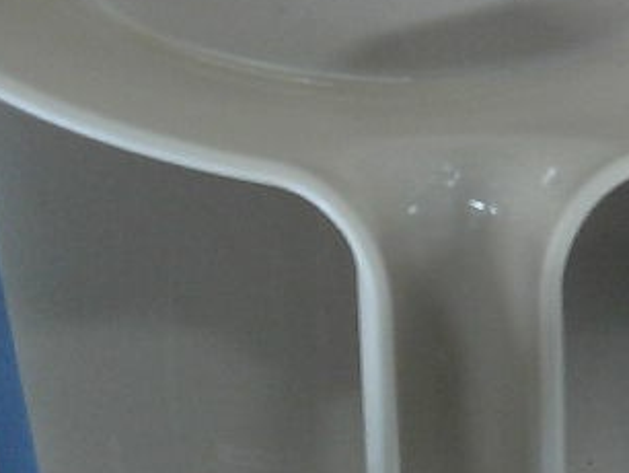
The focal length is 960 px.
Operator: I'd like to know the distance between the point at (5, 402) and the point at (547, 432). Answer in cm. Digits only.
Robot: 13.3
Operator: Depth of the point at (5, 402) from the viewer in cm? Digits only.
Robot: 22.6
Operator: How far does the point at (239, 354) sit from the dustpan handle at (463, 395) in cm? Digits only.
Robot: 7.7
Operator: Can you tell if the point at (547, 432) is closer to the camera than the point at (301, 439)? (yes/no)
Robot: yes
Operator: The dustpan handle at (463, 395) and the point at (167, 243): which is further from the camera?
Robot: point at (167, 243)
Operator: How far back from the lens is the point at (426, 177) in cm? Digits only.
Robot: 15.6
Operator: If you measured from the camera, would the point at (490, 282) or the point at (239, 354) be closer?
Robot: point at (490, 282)
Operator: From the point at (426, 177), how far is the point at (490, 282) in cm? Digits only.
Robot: 2.0
